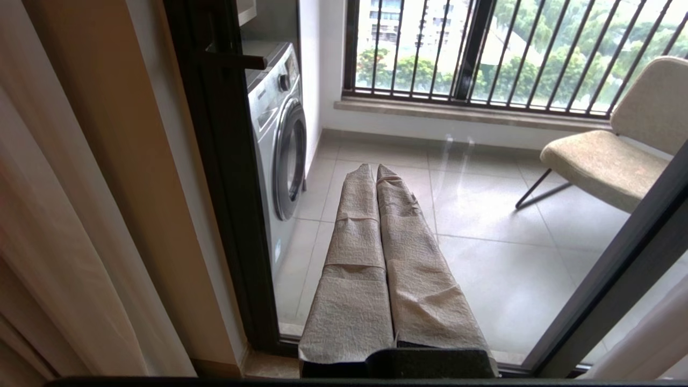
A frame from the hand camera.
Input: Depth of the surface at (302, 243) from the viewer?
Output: The camera is 1.62 metres from the surface at (302, 243).
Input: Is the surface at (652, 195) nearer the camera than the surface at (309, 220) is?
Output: yes
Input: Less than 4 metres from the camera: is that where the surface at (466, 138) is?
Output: yes
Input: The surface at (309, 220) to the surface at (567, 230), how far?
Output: I get 1.29 metres.
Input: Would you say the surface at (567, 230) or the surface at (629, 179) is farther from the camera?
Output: It's the surface at (567, 230).
